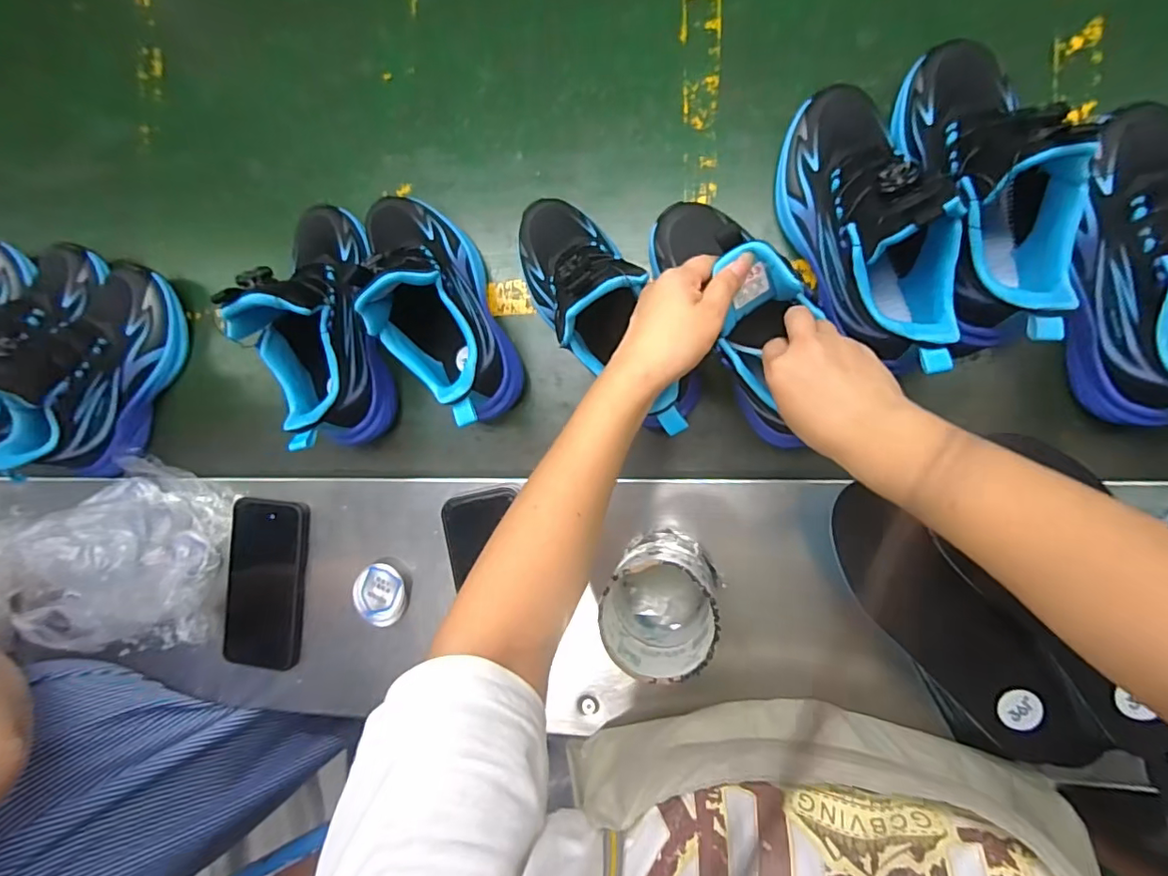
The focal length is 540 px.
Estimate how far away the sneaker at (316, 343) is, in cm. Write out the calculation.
Edge pixels: (305, 209), (353, 446)
True size across the line of sight ≈ 21.9 cm
Size in the image = √((353 - 305)² + (446 - 209)²) = 242 px
Depth = focal length × true size / size in the image = 540 × 21.9 / 242 = 48.9 cm
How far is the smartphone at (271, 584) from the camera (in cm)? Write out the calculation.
Edge pixels: (272, 500), (259, 668)
True size across the line of sight ≈ 16.8 cm
Size in the image = √((272 - 259)² + (668 - 500)²) = 169 px
Depth = focal length × true size / size in the image = 540 × 16.8 / 169 = 53.7 cm
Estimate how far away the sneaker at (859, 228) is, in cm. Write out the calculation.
Edge pixels: (808, 97), (950, 368)
True size across the line of sight ≈ 22.9 cm
Size in the image = √((950 - 808)² + (368 - 97)²) = 306 px
Depth = focal length × true size / size in the image = 540 × 22.9 / 306 = 40.4 cm
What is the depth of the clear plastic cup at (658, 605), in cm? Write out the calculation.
Edge pixels: (658, 530), (658, 682)
True size across the line of sight ≈ 12.0 cm
Size in the image = 682 - 530 = 152 px
Depth = focal length × true size / size in the image = 540 × 12.0 / 152 = 42.6 cm
